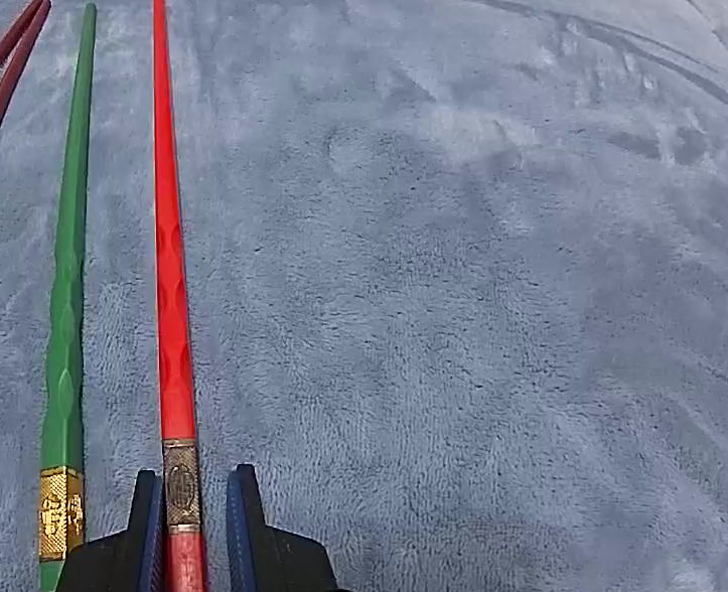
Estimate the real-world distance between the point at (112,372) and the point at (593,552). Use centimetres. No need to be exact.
11 cm
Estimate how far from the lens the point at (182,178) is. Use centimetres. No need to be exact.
17 cm
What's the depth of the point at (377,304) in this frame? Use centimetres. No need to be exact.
15 cm
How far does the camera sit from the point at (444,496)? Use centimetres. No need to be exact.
12 cm
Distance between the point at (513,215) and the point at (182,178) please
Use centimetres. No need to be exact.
9 cm
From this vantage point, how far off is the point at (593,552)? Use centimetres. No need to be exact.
12 cm
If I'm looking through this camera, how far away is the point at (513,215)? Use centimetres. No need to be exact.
17 cm
